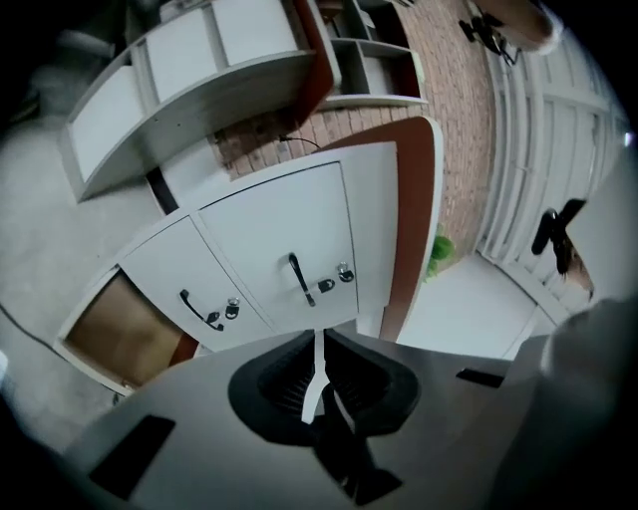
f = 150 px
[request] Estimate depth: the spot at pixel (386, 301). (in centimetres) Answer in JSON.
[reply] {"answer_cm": 32.5}
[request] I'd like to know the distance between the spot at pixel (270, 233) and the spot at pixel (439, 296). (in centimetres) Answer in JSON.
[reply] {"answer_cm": 165.4}
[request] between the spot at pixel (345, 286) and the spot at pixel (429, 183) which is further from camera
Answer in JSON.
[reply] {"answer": "spot at pixel (345, 286)"}
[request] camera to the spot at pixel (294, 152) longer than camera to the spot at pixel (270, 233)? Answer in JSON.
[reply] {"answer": true}
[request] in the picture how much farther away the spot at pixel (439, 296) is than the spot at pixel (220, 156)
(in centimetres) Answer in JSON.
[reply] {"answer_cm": 70.9}
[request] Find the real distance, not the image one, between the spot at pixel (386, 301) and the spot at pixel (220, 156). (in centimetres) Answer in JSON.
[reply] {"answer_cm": 78.8}
